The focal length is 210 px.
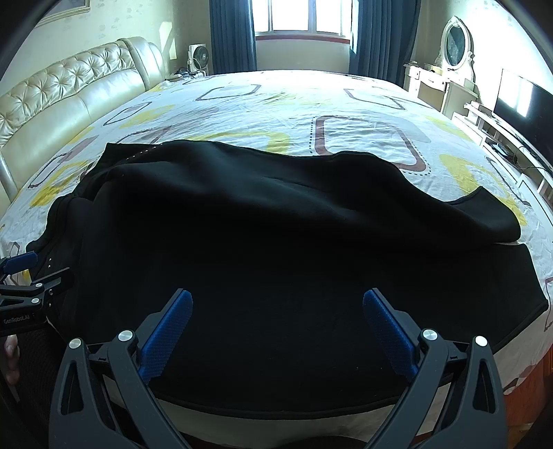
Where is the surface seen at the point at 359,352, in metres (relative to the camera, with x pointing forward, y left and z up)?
(0.123, -0.057, -0.085)

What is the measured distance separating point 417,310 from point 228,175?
223 millimetres

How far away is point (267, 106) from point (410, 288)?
20.84 inches

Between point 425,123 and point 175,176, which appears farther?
point 425,123

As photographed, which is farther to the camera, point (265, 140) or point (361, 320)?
point (265, 140)

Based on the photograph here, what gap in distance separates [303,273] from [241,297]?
52 mm

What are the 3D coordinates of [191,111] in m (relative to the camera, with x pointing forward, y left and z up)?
(0.523, 0.259, 0.359)

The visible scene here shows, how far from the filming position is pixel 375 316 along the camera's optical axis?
93 mm

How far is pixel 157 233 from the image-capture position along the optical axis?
7.38 inches

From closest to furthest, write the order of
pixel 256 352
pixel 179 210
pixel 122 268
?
1. pixel 256 352
2. pixel 122 268
3. pixel 179 210

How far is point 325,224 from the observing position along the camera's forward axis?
17.4cm

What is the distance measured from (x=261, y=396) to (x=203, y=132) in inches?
17.45

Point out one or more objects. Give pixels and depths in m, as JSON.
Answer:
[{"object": "bed", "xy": [311, 97], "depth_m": 0.573}]

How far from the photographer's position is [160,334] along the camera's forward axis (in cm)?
7.2

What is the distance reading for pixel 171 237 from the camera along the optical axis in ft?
0.608

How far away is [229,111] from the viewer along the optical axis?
482 mm

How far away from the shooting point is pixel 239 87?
2.372ft

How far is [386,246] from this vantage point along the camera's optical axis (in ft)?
0.554
